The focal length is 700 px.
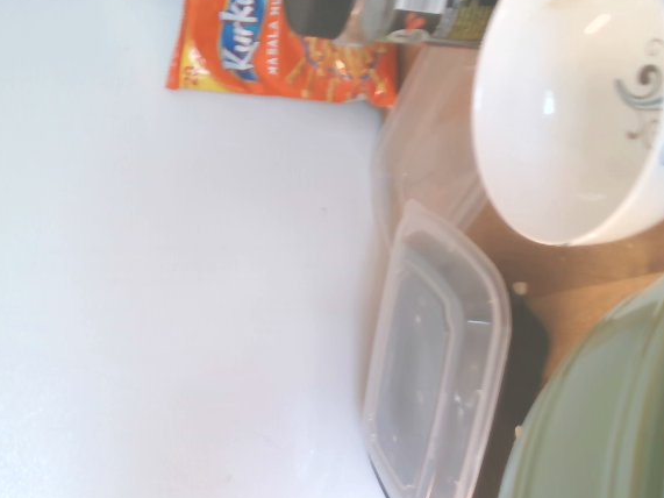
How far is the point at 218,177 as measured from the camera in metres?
0.648

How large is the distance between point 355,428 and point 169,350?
0.177m

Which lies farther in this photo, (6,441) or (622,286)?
(6,441)

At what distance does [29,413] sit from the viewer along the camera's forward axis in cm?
55.0

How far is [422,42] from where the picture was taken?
429mm

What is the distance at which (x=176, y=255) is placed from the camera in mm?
617

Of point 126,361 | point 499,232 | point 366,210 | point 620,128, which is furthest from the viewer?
point 366,210

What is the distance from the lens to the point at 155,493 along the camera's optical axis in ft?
1.848

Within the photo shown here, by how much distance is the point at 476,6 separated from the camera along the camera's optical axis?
414 millimetres

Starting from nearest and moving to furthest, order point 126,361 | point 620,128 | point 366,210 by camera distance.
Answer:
1. point 620,128
2. point 126,361
3. point 366,210

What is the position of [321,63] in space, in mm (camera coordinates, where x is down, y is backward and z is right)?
(-174, -661, -10)

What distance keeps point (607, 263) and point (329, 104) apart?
0.374 m

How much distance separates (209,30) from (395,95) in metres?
0.182

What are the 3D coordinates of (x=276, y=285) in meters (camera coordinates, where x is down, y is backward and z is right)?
(0.033, -0.638, -0.051)

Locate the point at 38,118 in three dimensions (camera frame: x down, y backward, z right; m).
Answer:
(-0.113, -0.611, -0.253)

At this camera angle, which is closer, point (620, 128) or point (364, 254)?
point (620, 128)

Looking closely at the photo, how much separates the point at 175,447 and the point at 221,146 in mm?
271

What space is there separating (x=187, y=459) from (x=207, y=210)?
215 mm

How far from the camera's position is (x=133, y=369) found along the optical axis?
582 millimetres

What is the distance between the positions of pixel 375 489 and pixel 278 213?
26.1 centimetres

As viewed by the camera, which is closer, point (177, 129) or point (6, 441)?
point (6, 441)

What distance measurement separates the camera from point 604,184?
0.380 m

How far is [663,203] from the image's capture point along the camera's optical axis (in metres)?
0.307
